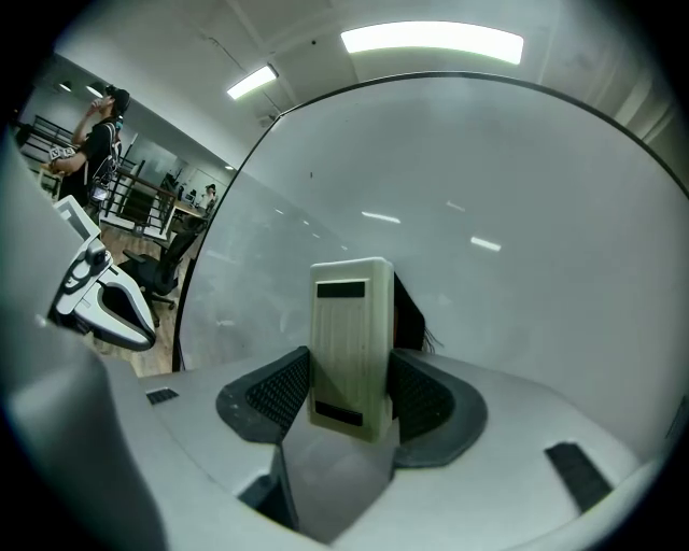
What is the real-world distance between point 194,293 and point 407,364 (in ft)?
1.89

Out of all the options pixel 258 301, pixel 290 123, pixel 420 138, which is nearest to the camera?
pixel 420 138

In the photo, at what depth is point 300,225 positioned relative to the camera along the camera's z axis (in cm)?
18.9

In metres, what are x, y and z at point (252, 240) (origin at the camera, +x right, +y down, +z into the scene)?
(-0.153, -0.050, 0.243)

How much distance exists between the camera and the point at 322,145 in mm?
218

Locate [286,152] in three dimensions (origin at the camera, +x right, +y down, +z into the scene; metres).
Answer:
(-0.118, -0.240, 0.275)

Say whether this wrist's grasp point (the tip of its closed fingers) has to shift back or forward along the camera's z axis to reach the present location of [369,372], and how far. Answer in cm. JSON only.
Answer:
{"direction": "back", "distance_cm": 2.5}

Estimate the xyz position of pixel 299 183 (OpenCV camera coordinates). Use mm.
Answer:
(-67, -128, 216)

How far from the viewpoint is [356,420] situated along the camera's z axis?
0.08 m

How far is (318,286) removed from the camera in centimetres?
9.9

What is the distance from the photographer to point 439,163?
0.398ft

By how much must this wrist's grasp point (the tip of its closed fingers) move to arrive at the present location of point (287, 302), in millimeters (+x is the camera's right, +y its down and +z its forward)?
(-55, -18, 63)

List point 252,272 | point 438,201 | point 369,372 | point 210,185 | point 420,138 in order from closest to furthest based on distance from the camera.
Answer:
point 369,372 < point 438,201 < point 420,138 < point 252,272 < point 210,185

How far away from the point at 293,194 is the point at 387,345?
0.22 m

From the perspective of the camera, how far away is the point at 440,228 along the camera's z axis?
0.11m

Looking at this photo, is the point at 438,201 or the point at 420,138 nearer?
the point at 438,201

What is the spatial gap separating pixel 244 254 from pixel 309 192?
0.15m

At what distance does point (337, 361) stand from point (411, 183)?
15.4 cm

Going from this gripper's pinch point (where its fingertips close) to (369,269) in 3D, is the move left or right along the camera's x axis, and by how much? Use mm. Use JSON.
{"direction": "right", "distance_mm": 21}

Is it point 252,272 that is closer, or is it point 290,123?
point 252,272

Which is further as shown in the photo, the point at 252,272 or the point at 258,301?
the point at 252,272

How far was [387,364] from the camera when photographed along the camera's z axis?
0.272 ft

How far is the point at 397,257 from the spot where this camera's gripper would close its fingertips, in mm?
81

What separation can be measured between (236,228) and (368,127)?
30.4cm

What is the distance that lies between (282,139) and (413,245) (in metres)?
0.42

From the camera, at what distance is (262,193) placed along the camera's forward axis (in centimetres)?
27.4

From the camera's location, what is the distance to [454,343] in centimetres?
9.0
